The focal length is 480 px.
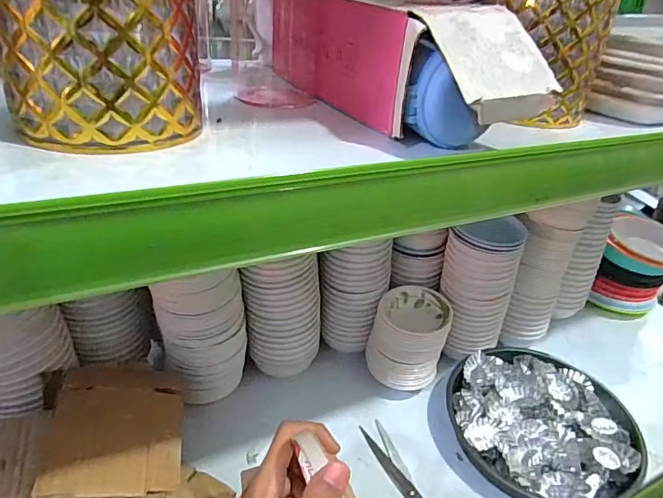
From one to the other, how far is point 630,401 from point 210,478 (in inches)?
22.14

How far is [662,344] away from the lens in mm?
715

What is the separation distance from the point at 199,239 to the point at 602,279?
0.728m

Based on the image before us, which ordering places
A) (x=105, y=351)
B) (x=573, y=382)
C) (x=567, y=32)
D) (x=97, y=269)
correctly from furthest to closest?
(x=573, y=382) → (x=105, y=351) → (x=567, y=32) → (x=97, y=269)

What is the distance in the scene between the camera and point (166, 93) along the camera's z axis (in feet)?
0.850

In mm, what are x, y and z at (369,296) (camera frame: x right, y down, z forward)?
(47, 58, 588)

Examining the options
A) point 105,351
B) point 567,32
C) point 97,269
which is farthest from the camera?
point 105,351

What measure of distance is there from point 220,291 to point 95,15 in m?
0.317

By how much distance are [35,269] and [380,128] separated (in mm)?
215

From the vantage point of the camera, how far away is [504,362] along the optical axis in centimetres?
60.8

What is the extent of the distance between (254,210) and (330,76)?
17.3cm

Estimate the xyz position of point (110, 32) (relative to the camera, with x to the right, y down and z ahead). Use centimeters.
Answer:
(-10.2, -10.0, 22.9)

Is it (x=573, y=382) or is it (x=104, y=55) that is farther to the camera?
(x=573, y=382)

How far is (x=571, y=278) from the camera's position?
0.648 metres

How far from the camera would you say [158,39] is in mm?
244

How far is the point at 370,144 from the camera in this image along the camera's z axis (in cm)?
30.7

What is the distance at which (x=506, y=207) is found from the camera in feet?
1.052

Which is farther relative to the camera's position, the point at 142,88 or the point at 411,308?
the point at 411,308

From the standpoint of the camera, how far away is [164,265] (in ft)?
0.747

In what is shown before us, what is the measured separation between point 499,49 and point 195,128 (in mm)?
183

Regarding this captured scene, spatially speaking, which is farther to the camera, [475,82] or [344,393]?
[344,393]

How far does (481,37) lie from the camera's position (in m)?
0.276

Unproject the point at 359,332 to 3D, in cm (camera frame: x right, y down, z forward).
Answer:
(3.5, 10.6, 60.6)
